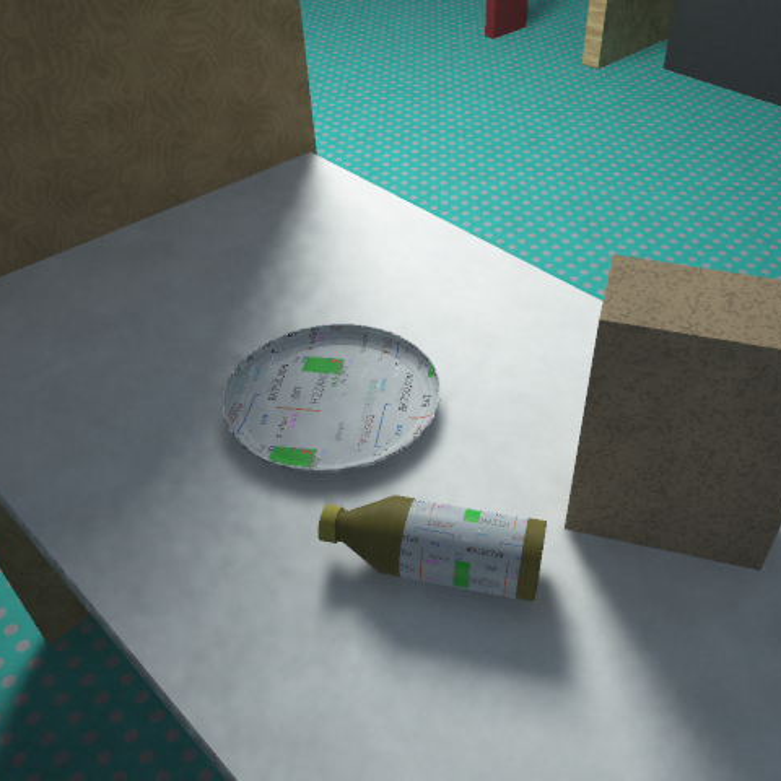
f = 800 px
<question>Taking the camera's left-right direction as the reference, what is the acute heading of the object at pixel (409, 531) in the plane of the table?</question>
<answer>15 degrees</answer>
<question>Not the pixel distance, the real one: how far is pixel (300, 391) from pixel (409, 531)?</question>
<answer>26 cm</answer>
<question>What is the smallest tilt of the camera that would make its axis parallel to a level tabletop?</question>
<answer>42 degrees</answer>
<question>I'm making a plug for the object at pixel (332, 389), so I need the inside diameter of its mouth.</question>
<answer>21 cm</answer>
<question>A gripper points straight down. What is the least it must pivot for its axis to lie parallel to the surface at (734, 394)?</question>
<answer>0 degrees</answer>
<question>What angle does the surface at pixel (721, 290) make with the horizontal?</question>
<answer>0 degrees</answer>
